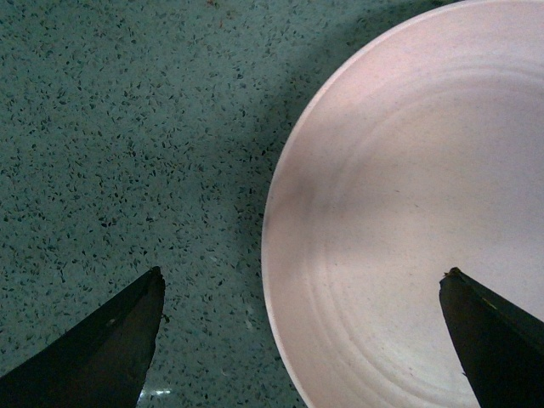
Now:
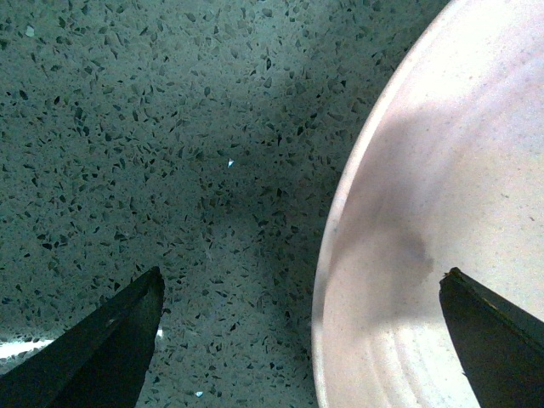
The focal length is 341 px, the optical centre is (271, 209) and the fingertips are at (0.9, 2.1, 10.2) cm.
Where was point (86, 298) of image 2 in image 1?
[125, 260]
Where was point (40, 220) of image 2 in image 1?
[101, 208]
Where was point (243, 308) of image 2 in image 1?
[227, 269]
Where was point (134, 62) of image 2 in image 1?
[164, 114]
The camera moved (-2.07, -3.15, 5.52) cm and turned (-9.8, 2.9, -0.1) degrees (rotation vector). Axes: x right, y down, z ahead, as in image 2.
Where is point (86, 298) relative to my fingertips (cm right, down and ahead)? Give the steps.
Match in image 1: (125, 260)
Lens distortion: small
With the camera's turn undone = (125, 260) rotated by (9.8, -2.9, 0.1) degrees = (106, 202)
Shift in y = 202 - 298 = -96 px
Pixels from centre = 202 - 209 = -7 px
Depth = (focal length * move down - pixels from centre * move ahead) / shift = (341 * (-3.15) - (-7) * 5.52) / (-96) = (-1074.15 - (-38.64)) / (-96) = -1035.51 / (-96) = 10.8 cm
Right of the camera = (x - centre x) * depth / focal length = (86 - 271) * 10.8 / 341 = -5.9 cm
Down from the camera = (y - centre y) * depth / focal length = (298 - 209) * 10.8 / 341 = 2.8 cm
Offset = (right, down, depth) - fingertips = (-5.9, 2.8, 10.8) - (0.9, 2.1, 10.2) = (-6.8, 0.7, 0.6) cm
Between the fingers? no
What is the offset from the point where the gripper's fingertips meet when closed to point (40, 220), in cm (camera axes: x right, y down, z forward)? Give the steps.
Match in image 1: (101, 208)
Lens distortion: small
With the camera's turn undone = (101, 208) rotated by (9.8, -2.9, 0.1) degrees = (76, 148)
Shift in y = 148 - 220 = -72 px
Pixels from centre = 148 - 209 = -61 px
Depth = (focal length * move down - pixels from centre * move ahead) / shift = (341 * (-3.15) - (-61) * 5.52) / (-72) = (-1074.15 - (-336.72)) / (-72) = -737.43 / (-72) = 10.2 cm
Right of the camera = (x - centre x) * depth / focal length = (40 - 271) * 10.2 / 341 = -6.9 cm
Down from the camera = (y - centre y) * depth / focal length = (220 - 209) * 10.2 / 341 = 0.3 cm
Offset = (right, down, depth) - fingertips = (-6.9, 0.3, 10.2) - (0.9, 2.1, 10.2) = (-7.8, -1.8, 0.0) cm
Between the fingers? no
